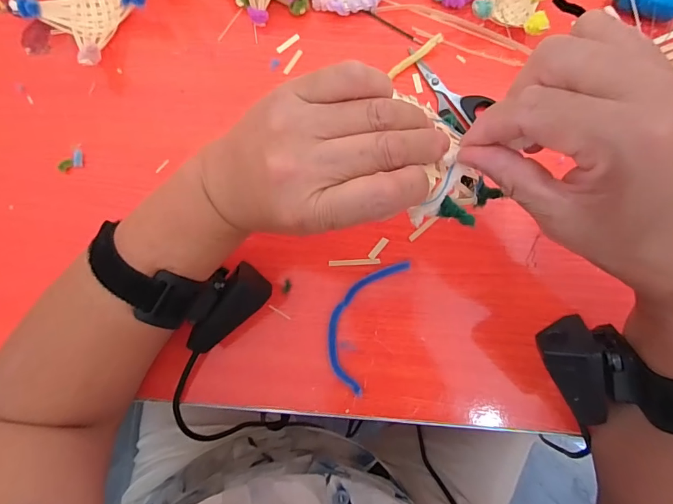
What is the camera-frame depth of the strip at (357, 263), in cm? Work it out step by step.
Edges: (328, 264), (380, 261)
True size parallel to the image plane: about 4.2 cm
Size in pixels = sqrt((380 - 328)^2 + (264 - 261)^2) = 52 px
Focal length: about 420 px
Distance = focal length * true size / size in pixels = 420 * 4.2 / 52 = 33.9 cm
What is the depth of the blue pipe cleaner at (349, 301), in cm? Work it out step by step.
Edges: (407, 261), (355, 395)
True size parallel to the image plane: about 11.3 cm
Size in pixels = sqrt((407 - 355)^2 + (395 - 261)^2) = 144 px
Distance = focal length * true size / size in pixels = 420 * 11.3 / 144 = 33.0 cm
